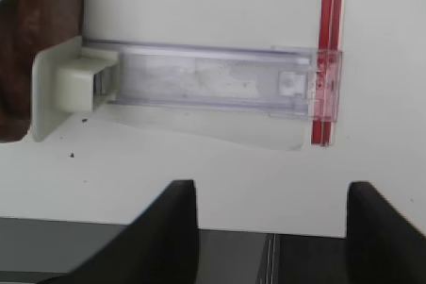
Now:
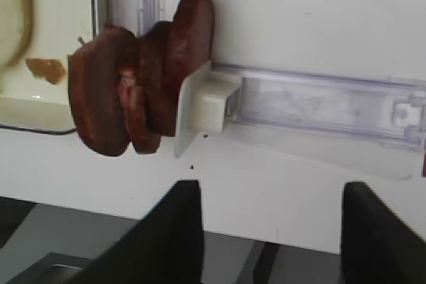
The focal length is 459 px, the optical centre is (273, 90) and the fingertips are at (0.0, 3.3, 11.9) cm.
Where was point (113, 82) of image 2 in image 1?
out of view
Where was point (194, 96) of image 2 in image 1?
[56, 73]
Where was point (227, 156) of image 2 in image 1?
[109, 139]
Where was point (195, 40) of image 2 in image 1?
[52, 10]
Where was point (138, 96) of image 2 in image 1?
out of view
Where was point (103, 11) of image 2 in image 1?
out of view
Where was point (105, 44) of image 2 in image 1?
out of view
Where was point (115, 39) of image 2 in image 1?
out of view
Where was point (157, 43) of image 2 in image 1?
[6, 15]
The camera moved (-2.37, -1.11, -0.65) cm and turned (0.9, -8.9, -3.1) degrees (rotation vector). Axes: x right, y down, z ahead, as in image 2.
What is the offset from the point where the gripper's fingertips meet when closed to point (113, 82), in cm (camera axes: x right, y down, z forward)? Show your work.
Same point in image 1: out of view, so can't triangulate
Depth by eye ≈ 21.2 cm
Right of the camera = (x − centre x) × depth / focal length = (113 − 273) × 21.2 / 459 = -7.4 cm
Down from the camera = (y − centre y) × depth / focal length = (82 − 90) × 21.2 / 459 = -0.4 cm
Offset = (right, down, depth) − fingertips = (-7.4, -0.4, 21.2) − (0.0, 3.3, 11.9) = (-7.4, -3.7, 9.3) cm
Between the fingers? no
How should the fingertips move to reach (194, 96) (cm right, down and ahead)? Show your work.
Same point in image 1: (56, 73)
Lens distortion: small
Corrected for the turn = (56, 73) rotated by (-0.9, 8.9, 3.1) degrees = (139, 72)
Parallax in x = 139 − 194 = -55 px
Pixels from centre = 139 − 273 = -134 px
Depth = (focal length × move right − pixels from centre × move ahead) / parallax = (459 × (-2.37) − (-134) × (-0.65)) / (-55) = (-1087.83 − 87.1) / (-55) = -1174.93 / (-55) = 21.4 cm
Right of the camera = (x − centre x) × depth / focal length = (194 − 273) × 21.4 / 459 = -3.7 cm
Down from the camera = (y − centre y) × depth / focal length = (96 − 90) × 21.4 / 459 = 0.3 cm
Offset = (right, down, depth) − fingertips = (-3.7, 0.3, 21.4) − (0.0, 3.3, 11.9) = (-3.7, -3.0, 9.5) cm
Between the fingers? no
